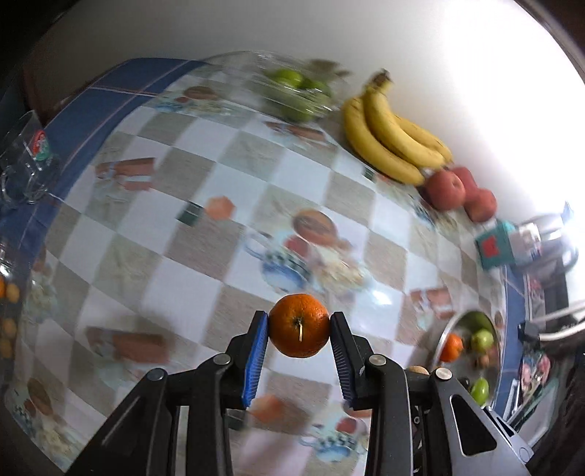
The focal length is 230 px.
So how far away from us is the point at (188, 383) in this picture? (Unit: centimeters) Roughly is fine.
7 cm, roughly.
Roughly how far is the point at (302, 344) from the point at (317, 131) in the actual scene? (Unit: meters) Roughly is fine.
It's about 0.31 m.
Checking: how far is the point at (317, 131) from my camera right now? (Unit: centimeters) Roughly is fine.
Roughly 31 cm from the viewpoint.
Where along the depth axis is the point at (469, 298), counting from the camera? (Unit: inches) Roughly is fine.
The depth is 12 in.
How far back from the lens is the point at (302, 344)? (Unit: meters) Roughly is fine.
The depth is 0.11 m.
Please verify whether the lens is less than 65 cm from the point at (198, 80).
Yes.
